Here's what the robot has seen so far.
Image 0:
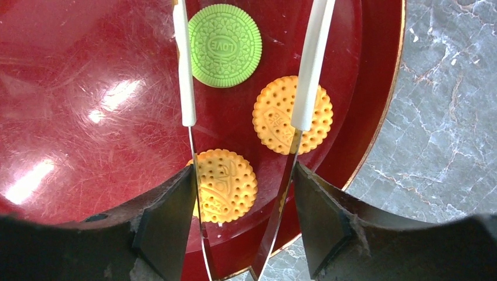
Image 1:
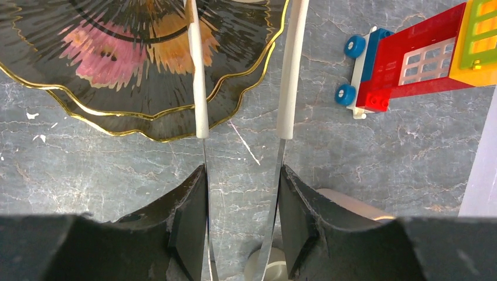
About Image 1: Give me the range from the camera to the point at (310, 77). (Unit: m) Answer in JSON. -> {"estimate_m": 0.334}
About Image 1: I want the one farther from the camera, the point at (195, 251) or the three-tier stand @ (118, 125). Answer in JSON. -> {"estimate": "three-tier stand @ (118, 125)"}
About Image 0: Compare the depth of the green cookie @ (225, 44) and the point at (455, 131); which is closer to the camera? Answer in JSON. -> {"estimate": "green cookie @ (225, 44)"}
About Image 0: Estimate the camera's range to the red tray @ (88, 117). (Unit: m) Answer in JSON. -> {"estimate_m": 0.153}
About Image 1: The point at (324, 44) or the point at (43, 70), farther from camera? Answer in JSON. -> {"estimate": "point at (324, 44)"}
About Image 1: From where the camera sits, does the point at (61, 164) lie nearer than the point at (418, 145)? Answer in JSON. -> {"estimate": true}
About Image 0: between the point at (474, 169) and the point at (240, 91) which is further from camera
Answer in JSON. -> {"estimate": "point at (474, 169)"}
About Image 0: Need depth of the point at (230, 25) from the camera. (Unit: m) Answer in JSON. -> {"estimate_m": 0.136}
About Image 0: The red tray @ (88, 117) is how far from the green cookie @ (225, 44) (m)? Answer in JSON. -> {"estimate_m": 0.094}
